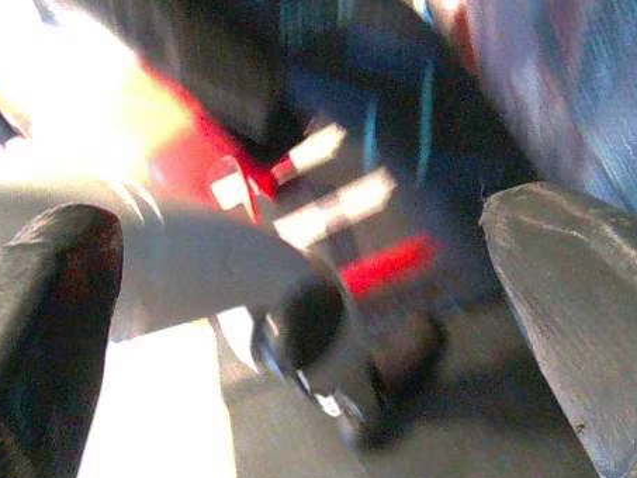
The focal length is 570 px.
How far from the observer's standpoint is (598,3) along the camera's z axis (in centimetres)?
25.6

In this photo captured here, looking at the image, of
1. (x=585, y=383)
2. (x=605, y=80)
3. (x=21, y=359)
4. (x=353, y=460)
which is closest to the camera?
(x=21, y=359)

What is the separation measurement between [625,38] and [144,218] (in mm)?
236

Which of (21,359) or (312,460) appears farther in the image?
(312,460)

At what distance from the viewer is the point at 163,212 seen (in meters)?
0.302

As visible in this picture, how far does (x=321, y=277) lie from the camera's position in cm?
40.3

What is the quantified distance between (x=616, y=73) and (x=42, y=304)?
0.279 metres

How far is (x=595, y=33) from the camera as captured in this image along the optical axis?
270mm

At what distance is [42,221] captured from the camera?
0.276 ft

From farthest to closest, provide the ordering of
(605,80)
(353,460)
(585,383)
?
(353,460)
(605,80)
(585,383)

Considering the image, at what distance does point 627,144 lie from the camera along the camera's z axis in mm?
284

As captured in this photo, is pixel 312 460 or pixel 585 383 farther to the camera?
pixel 312 460

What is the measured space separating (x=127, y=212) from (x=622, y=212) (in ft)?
0.797

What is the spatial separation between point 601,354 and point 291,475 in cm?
73.1

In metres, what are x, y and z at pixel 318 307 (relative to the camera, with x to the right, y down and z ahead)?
(0.000, 0.048, 0.402)

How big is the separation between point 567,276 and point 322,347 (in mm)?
357

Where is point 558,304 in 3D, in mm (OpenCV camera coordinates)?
(34, 9, 84)

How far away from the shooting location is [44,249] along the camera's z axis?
7.1 centimetres

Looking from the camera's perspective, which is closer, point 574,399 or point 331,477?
point 574,399

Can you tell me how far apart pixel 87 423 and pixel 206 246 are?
252mm

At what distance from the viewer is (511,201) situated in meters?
0.097

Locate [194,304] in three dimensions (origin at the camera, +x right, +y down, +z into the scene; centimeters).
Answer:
(-7.2, 3.8, 32.4)

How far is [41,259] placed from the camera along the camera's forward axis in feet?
0.226
